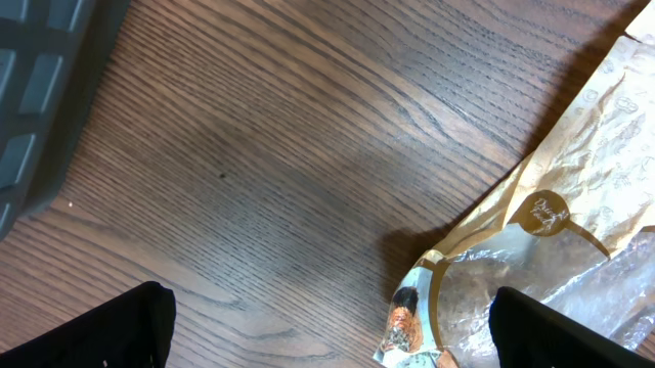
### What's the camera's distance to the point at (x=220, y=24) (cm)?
The camera is 17.2 cm from the point at (x=220, y=24).

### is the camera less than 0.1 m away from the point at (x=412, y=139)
Nope

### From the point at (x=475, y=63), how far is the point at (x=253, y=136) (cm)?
Around 12.3 cm, point to point.

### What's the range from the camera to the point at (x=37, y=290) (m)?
The depth is 0.218 m.

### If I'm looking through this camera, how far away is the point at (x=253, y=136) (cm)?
About 18.4 cm from the camera.

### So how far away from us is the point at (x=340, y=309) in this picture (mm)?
Looks like 205 mm.

